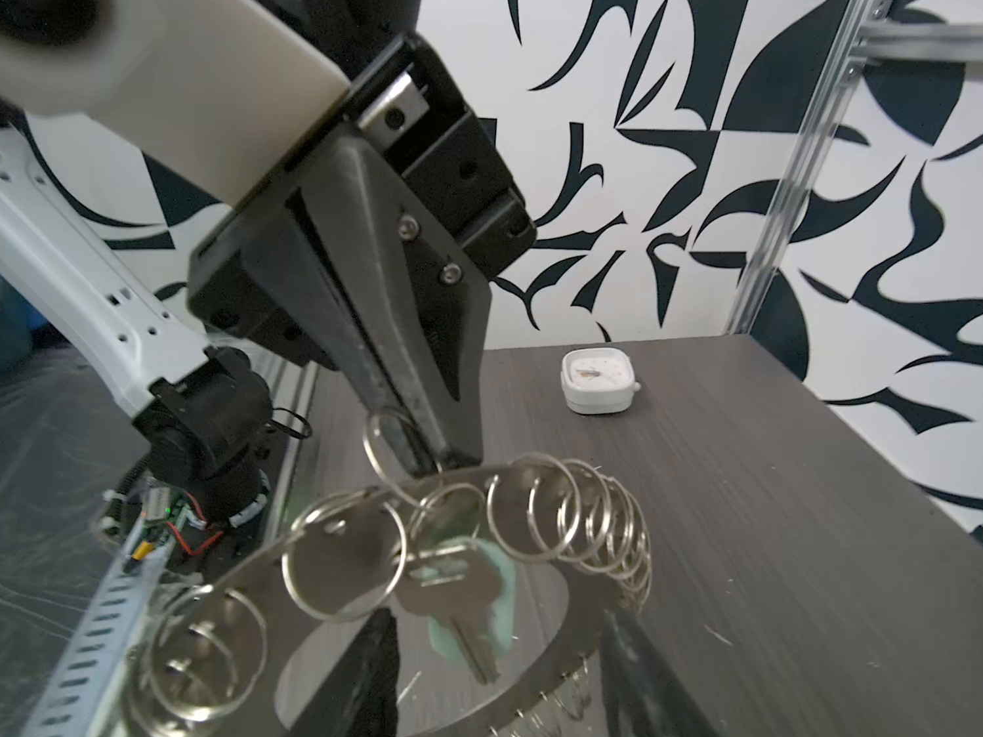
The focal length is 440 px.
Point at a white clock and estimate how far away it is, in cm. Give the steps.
Pixel: (598, 373)
Opposite edges: (562, 383), (634, 377)
Size in the image = √((634 − 562)² + (383 − 377)²) = 72 px
True size ≈ 9.4 cm
Distance = focal length × true size / size in the image = 440 × 9.4 / 72 = 57.4 cm
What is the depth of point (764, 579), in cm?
41.2
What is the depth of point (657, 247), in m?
0.725
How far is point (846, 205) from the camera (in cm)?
62.6
